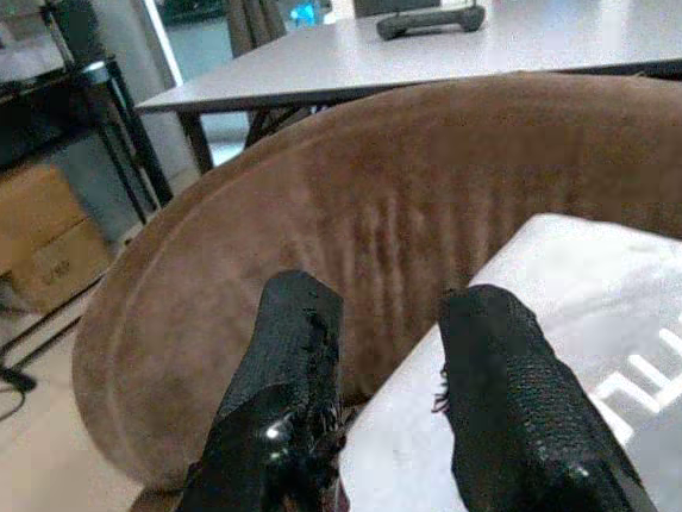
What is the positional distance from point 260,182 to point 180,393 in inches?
10.03

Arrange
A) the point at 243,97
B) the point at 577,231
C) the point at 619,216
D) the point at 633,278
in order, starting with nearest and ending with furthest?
the point at 633,278 → the point at 577,231 → the point at 619,216 → the point at 243,97

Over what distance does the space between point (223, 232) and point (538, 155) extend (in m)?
0.352

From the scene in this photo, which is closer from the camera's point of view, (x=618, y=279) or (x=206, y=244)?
(x=618, y=279)

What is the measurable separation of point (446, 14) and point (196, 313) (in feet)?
2.232

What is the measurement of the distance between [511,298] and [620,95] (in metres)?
0.480

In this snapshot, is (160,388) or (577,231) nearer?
(577,231)

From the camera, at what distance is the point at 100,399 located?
1.685 feet

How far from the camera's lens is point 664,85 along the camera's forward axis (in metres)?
0.464

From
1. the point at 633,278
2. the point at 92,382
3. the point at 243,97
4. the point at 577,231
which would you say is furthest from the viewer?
the point at 243,97

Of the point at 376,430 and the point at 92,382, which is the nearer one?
the point at 376,430

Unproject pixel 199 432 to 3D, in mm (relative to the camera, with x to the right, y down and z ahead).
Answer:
(-160, 200, 550)

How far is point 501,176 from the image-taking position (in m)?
0.498

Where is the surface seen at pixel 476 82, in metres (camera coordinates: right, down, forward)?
(0.157, -0.200, 0.552)

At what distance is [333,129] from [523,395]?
54.9 centimetres

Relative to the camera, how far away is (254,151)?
2.019 feet

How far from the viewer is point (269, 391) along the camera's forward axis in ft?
0.214

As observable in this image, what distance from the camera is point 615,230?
349mm

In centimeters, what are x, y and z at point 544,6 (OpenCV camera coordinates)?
(38.6, -47.2, 89.9)

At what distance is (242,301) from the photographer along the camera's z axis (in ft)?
1.845

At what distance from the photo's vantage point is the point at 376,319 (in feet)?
1.906

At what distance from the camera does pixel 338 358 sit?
79 millimetres

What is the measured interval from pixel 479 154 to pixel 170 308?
37.2 cm
